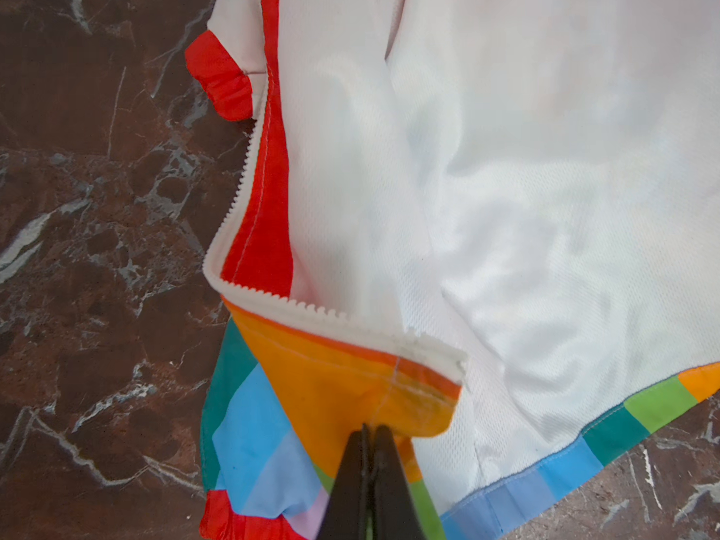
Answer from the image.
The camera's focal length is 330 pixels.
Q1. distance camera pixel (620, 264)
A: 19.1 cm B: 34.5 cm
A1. A

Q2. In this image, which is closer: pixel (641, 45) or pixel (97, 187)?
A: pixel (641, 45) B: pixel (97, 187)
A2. A

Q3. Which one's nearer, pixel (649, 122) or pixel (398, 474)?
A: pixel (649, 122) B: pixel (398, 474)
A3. B

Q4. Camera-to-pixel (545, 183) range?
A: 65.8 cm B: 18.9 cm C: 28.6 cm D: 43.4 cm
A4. B

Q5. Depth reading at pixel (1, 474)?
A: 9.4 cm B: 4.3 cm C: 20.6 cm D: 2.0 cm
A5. C

